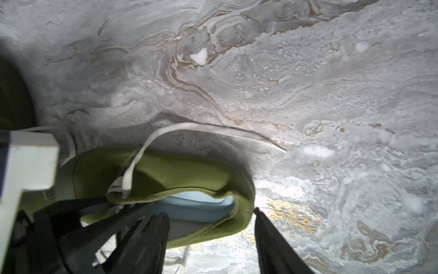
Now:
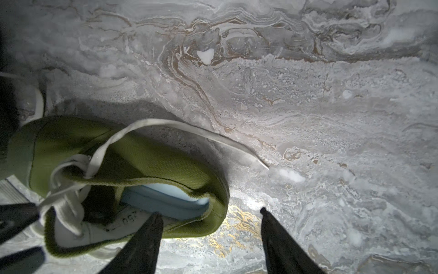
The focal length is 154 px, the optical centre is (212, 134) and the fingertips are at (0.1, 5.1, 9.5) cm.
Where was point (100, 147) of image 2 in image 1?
[126, 170]
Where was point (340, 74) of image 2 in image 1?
[348, 27]
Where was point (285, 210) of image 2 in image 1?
[320, 190]
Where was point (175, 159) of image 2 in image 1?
[191, 166]
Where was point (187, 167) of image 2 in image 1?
[205, 171]
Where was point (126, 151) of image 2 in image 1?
[147, 169]
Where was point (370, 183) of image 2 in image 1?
[417, 137]
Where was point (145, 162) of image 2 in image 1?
[165, 176]
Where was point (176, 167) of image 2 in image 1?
[194, 173]
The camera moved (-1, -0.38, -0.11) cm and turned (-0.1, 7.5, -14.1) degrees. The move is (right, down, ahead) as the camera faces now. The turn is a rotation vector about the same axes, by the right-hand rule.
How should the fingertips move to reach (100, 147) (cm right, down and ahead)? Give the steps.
Same point in image 1: (126, 170)
Lens distortion: small, but non-square pixels can throw off triangulation
Estimated depth ≈ 15.3 cm
Right of the camera = (x − centre x) × depth ÷ focal length = (100 − 212) × 15.3 ÷ 154 = -11.1 cm
Down from the camera = (y − centre y) × depth ÷ focal length = (147 − 134) × 15.3 ÷ 154 = 1.3 cm
Offset = (right, down, depth) − fingertips = (-11.1, 1.3, 15.3) − (0.1, 5.1, 9.5) = (-11.2, -3.8, 5.8) cm
If I closed now, would that point be between the fingertips? no
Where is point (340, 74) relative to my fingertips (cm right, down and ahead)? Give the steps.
Same point in image 1: (348, 27)
Lens distortion: small
With the camera's turn undone = (348, 27) rotated by (0.1, -7.5, 14.1) degrees = (335, 68)
Disparity in y = 68 − 74 = -6 px, too small to triangulate
Estimated depth ≈ 19.1 cm
Right of the camera ≈ 16.1 cm
Down from the camera ≈ -6.9 cm
Offset = (right, down, depth) − fingertips = (16.1, -6.9, 19.1) − (0.1, 5.1, 9.5) = (16.0, -12.0, 9.6) cm
If I closed now, would that point be between the fingertips? no
